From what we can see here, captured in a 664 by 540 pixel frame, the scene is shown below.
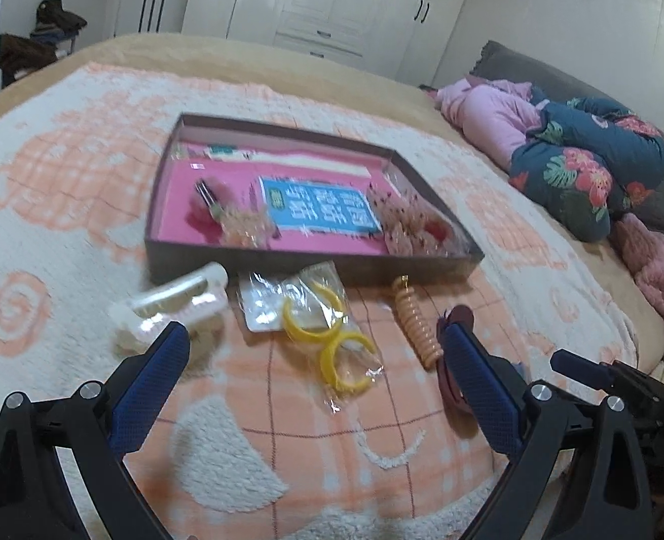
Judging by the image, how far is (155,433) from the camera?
4.81 inches

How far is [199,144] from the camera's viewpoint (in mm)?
331

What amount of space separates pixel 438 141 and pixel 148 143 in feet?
2.227

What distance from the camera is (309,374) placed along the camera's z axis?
7.18 inches

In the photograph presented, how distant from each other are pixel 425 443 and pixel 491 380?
0.116 meters

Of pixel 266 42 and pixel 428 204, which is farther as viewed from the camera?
pixel 266 42

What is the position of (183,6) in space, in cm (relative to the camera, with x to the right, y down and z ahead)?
(-136.0, -241.7, 187.3)

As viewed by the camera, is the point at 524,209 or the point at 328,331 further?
the point at 524,209

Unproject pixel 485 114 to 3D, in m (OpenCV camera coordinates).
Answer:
(0.512, -0.493, 0.841)

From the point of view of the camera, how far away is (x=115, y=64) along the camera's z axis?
1.647 feet

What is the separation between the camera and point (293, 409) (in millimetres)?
162

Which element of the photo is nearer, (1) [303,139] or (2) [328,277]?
(2) [328,277]

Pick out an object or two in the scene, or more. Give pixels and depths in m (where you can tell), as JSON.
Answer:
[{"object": "ribbed tan clip", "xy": [416, 323], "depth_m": 0.230}, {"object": "tray", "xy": [315, 246]}, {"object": "white clip", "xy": [173, 306], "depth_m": 0.155}]

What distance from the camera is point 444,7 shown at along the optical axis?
78.48 inches

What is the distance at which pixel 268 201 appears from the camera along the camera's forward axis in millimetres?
293

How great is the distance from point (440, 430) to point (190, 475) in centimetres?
15.0

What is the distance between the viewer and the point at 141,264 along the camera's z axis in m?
0.194

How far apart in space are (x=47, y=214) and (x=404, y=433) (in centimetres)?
31.9
